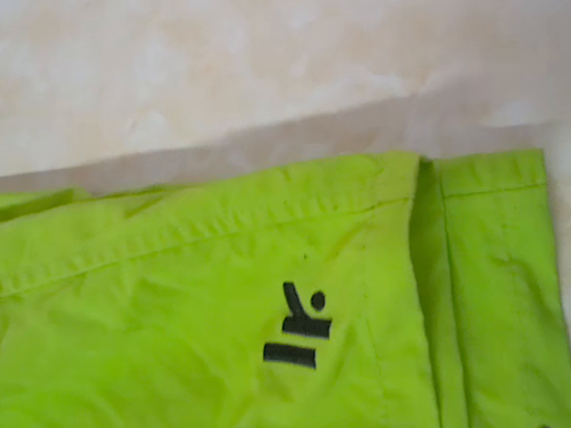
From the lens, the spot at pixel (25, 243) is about 23.4 cm away.
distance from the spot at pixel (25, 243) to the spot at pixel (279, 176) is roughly 10.2 cm
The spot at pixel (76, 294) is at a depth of 22.7 cm.
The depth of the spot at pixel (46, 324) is 23.0 cm.
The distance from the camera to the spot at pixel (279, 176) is 20.6 cm.
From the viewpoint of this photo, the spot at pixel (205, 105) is 23.6 cm away.
